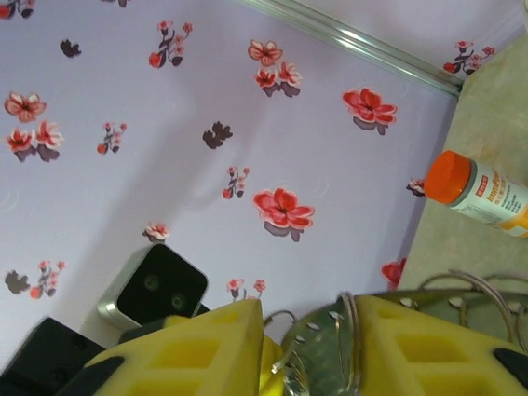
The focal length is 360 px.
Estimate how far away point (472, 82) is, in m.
0.66
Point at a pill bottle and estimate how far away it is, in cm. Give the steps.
Position in the image: (475, 190)
Edges: (477, 220), (499, 172)
Apparent size = √((499 - 477)² + (220 - 172)²) = 53 px
Physical size ≈ 5.1 cm
Depth = focal length × physical size / apparent size = 360 × 5.1 / 53 = 34.6 cm
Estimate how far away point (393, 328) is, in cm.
7.2
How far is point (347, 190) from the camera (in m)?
0.71
